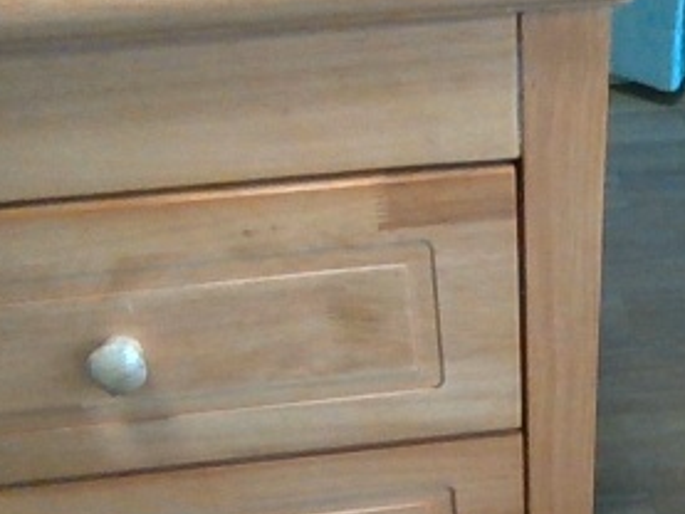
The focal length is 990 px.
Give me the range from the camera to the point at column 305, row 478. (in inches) 20.0 inches
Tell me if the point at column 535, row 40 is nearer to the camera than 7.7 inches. no
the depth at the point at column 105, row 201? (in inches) 17.1 inches
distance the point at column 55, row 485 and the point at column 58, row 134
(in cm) 18.6 centimeters
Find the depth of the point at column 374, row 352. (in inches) 18.4 inches
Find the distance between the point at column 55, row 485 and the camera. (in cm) 50.6 centimeters
